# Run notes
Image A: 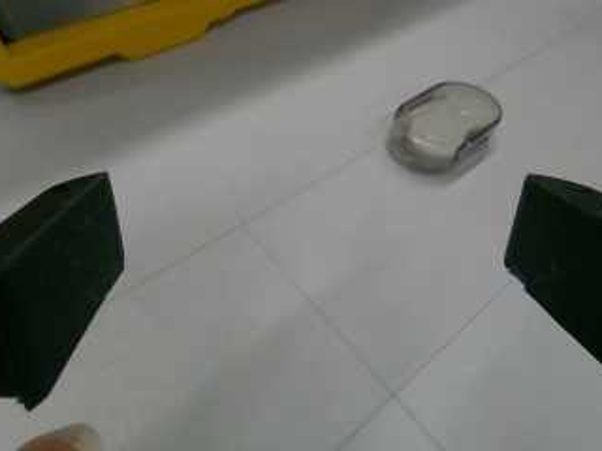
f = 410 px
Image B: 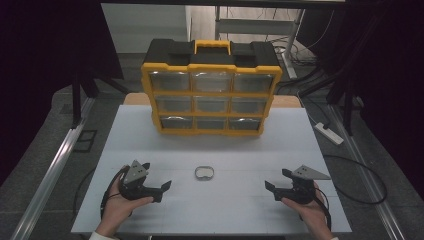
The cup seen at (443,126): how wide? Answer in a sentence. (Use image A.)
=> It's about 4 centimetres across.
